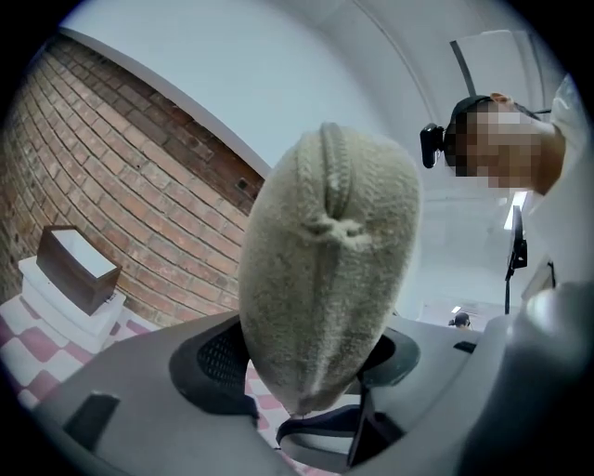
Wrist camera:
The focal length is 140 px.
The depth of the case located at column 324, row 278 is two inches.
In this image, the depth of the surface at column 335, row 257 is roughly two inches.
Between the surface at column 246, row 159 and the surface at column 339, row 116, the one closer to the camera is the surface at column 246, row 159.
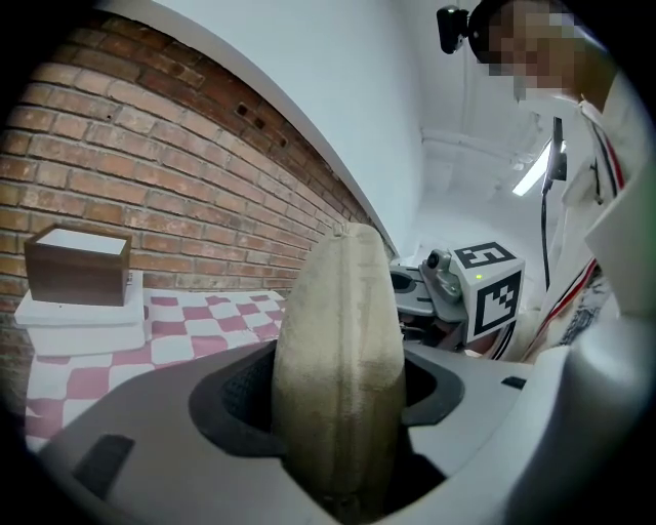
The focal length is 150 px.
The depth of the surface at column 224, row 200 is seventeen inches.
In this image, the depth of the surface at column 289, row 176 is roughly twenty-three inches.
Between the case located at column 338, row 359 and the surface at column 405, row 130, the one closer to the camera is the case located at column 338, row 359.
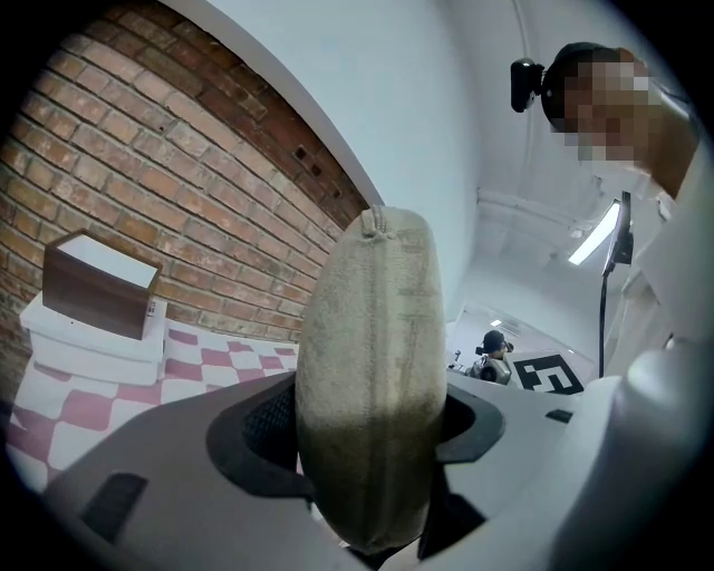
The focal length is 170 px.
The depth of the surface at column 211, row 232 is fourteen inches.
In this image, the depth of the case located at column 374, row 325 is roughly three inches.
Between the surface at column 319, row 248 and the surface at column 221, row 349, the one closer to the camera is the surface at column 221, row 349.
